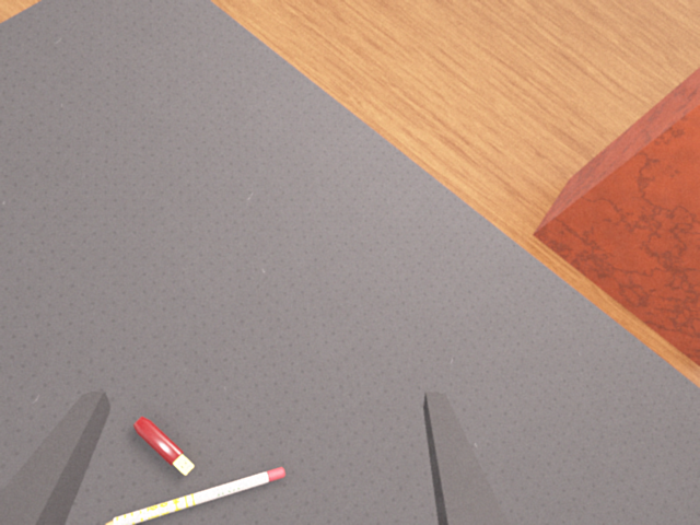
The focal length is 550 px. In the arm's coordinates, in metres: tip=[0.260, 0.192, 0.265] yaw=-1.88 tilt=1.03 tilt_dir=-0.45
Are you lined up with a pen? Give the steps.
Pen: pixel (197, 498)
Spot straight below the gripper: (220, 464)
Error right in the image ≈ -0.015 m
Error up in the image ≈ -0.024 m
Image right, in the arm's axes = (cos(yaw), sin(yaw)) = (cos(-1.88), sin(-1.88)) = (-0.304, -0.953)
Image up, in the arm's axes = (-sin(yaw), cos(yaw)) = (0.953, -0.304)
Move = error right × image right + error up × image up = -0.015 × (-0.304, -0.953) + (-0.024) × (0.953, -0.304) = (-0.018, 0.022) m
Goal = tip + move = (0.260, 0.192) + (-0.018, 0.022) = (0.242, 0.214) m
Distance to move = √((-0.018)² + 0.022²) = 0.028 m
Lined up (within 0.02 m)? 0.028 ≥ 0.02, so no
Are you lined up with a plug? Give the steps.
Plug: pixel (162, 444)
Spot straight below the gripper: (220, 464)
Error right in the image ≈ -0.042 m
Error up in the image ≈ 0.012 m
Image right, in the arm's axes = (cos(yaw), sin(yaw)) = (cos(-1.88), sin(-1.88)) = (-0.304, -0.953)
Image up, in the arm's axes = (-sin(yaw), cos(yaw)) = (0.953, -0.304)
Move = error right × image right + error up × image up = -0.042 × (-0.304, -0.953) + 0.012 × (0.953, -0.304) = (0.024, 0.036) m
Goal = tip + move = (0.260, 0.192) + (0.024, 0.036) = (0.284, 0.228) m
Distance to move = √(0.024² + 0.036²) = 0.043 m
Lined up (within 0.02 m)? 0.043 ≥ 0.02, so no
